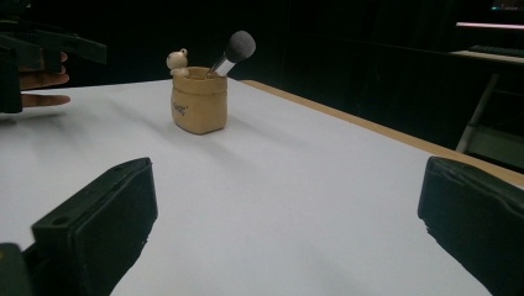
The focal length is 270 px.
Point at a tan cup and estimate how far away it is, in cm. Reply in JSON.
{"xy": [199, 95], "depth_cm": 34.6}
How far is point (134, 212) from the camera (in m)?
0.073
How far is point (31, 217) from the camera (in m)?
0.207
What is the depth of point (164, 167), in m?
0.289
